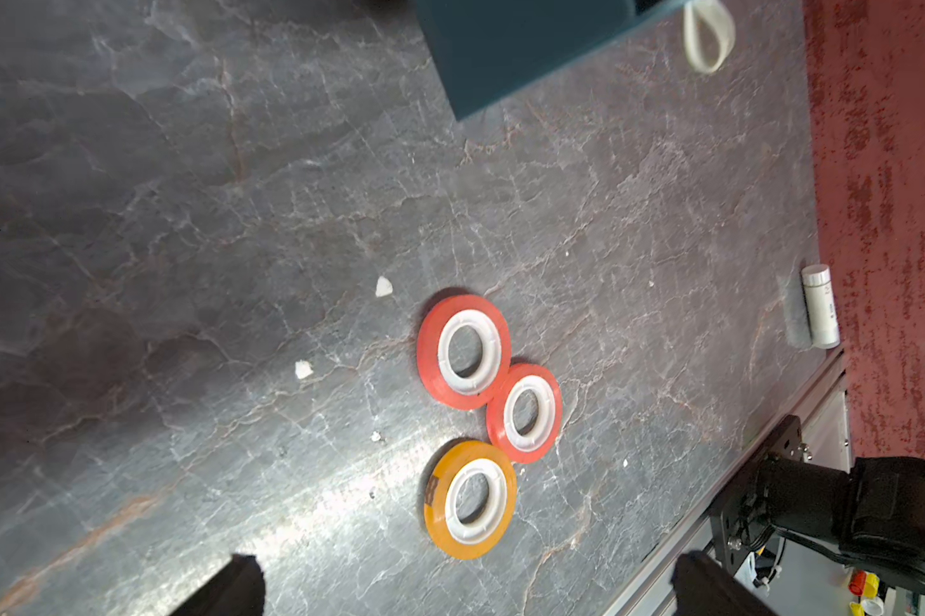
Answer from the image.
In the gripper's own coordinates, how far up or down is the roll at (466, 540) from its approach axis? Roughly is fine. The TCP, moving up or down in the gripper's frame to center on the roll at (466, 540), needs to go 0.10 meters down.
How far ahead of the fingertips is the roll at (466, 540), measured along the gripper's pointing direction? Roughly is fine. To be level with the roll at (466, 540), the gripper must still advance 0.09 meters.
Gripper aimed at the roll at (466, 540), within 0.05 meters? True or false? false
